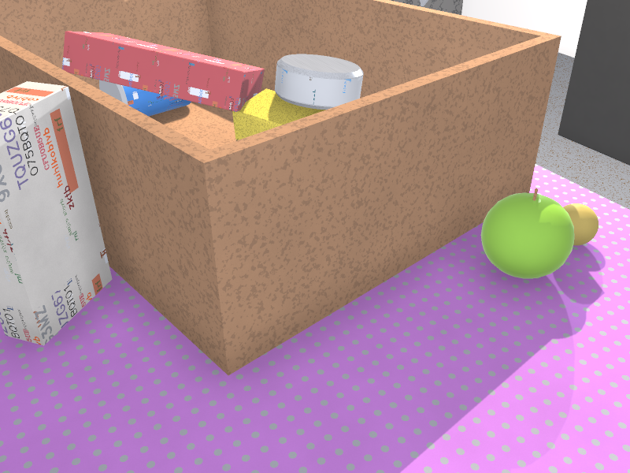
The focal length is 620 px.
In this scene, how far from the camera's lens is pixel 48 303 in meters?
0.472

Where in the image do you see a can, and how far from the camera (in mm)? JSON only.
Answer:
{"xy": [317, 80], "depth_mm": 566}

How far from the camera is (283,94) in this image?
58.7 centimetres

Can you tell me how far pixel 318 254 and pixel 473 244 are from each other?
196mm

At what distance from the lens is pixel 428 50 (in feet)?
2.253

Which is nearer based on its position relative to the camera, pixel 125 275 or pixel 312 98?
pixel 125 275

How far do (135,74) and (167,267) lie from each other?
0.226 m

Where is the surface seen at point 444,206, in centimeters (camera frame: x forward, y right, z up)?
(56.0, 11.8, 2.8)

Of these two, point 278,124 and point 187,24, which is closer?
point 278,124

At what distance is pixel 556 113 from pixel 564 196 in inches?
88.14

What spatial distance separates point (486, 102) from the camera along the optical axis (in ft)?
1.765

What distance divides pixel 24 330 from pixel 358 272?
0.265 m

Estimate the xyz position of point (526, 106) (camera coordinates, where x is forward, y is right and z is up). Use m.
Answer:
(0.590, 0.202, 0.125)

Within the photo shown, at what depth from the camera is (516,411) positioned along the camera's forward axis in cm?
41.8

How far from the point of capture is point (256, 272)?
0.424 metres

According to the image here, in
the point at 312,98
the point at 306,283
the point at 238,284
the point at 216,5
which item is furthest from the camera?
the point at 216,5

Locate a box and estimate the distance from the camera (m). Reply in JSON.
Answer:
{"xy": [161, 69], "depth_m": 0.581}

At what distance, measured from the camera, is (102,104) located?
438 millimetres

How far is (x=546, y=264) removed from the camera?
509mm
